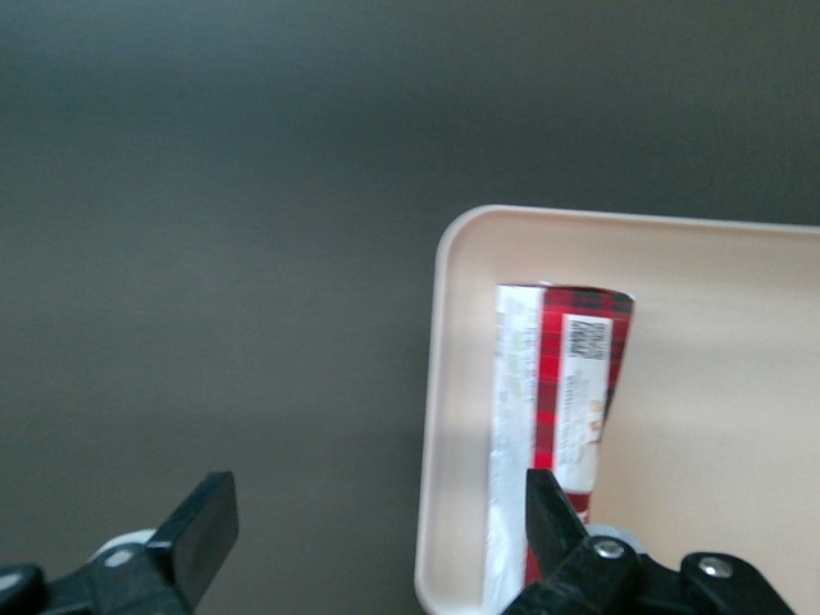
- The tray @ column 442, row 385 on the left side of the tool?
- no
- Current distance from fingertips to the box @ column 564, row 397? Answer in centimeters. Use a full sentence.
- The separation between the fingertips and the box @ column 564, row 397 measures 10.0 centimeters.
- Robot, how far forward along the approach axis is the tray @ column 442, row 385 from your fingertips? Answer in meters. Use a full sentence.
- The forward offset of the tray @ column 442, row 385 from the gripper's fingertips along the approach axis is 0.146 meters.
